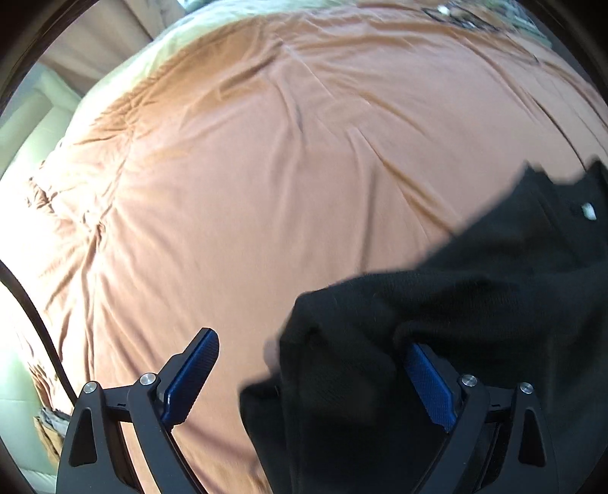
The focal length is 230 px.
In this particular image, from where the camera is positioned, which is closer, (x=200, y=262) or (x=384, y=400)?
(x=384, y=400)

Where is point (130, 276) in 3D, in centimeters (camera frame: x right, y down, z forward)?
(-19.6, 1.6, 20.9)

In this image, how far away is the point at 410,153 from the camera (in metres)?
0.15

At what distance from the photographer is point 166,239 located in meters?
0.20

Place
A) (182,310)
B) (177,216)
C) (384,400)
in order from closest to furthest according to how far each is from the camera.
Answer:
(384,400) → (182,310) → (177,216)

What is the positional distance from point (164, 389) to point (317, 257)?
0.375 feet

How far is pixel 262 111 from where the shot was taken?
228 millimetres

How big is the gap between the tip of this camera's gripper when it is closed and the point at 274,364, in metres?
0.03

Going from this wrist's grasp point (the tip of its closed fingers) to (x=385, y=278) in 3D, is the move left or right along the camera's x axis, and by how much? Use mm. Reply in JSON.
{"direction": "right", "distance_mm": 39}

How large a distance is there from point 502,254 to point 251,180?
198mm

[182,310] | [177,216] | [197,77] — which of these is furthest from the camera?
[197,77]

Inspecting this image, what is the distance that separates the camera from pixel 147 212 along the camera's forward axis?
23.4 centimetres

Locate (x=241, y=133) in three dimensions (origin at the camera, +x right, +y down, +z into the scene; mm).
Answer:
(-70, -141, 223)

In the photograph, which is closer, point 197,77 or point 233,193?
point 233,193

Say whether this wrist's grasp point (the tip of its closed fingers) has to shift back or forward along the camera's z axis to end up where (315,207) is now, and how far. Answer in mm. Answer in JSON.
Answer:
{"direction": "forward", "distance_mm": 32}

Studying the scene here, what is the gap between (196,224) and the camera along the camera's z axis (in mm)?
195

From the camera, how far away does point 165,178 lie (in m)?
0.25

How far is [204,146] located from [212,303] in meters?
0.19

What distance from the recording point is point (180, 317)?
6.61 inches

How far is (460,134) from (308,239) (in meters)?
0.16

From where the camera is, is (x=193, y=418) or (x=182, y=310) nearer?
(x=193, y=418)

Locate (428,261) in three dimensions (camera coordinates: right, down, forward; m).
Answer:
(0.072, 0.000, 0.124)

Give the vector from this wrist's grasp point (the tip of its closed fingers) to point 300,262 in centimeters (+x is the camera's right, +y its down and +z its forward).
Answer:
(-0.3, -3.5, 2.2)

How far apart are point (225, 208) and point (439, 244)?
0.17m

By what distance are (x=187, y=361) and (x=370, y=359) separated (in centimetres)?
8.1

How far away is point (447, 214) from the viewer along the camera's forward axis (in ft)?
0.43

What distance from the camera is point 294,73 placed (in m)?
0.24
